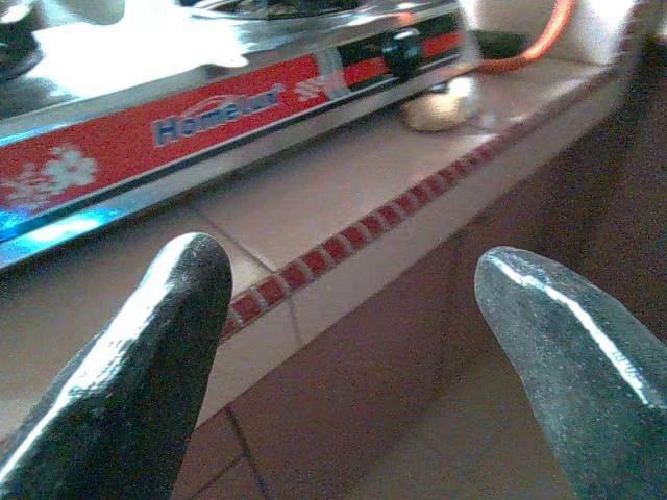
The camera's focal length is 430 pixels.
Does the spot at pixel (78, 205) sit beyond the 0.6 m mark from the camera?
nope
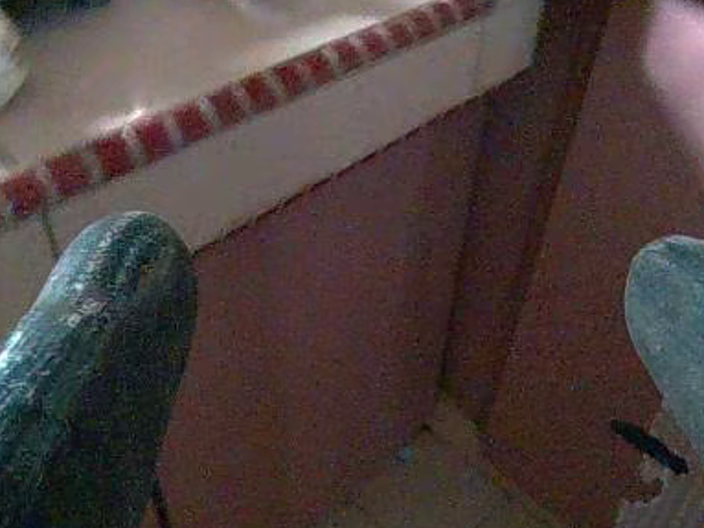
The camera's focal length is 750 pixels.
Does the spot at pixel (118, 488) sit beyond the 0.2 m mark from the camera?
nope
